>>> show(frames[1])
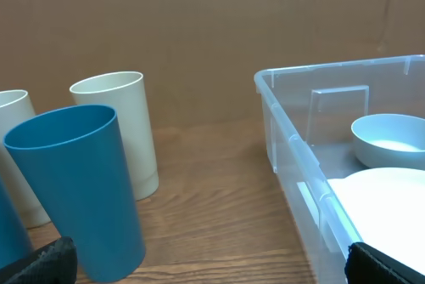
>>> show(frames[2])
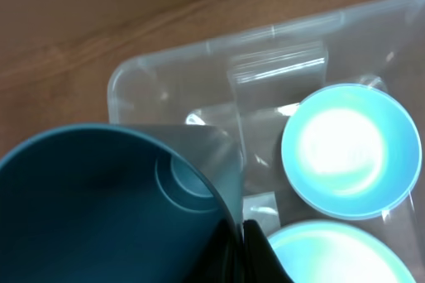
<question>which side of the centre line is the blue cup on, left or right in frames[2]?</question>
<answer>right</answer>
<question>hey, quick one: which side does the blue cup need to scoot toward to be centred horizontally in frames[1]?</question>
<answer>right</answer>
